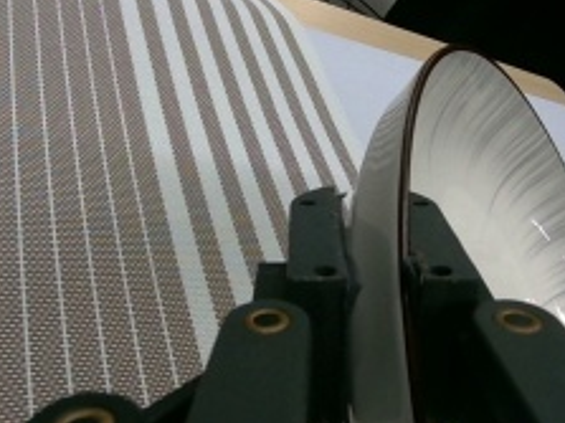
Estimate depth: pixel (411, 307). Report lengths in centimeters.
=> ~7.7 centimeters
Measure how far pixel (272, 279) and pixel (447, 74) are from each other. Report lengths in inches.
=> ~3.8 inches
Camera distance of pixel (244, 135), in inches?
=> ~13.0 inches
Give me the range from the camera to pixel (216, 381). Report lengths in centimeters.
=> ~6.1 centimeters
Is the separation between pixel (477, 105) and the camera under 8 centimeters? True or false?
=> false
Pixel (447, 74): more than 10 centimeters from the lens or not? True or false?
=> true
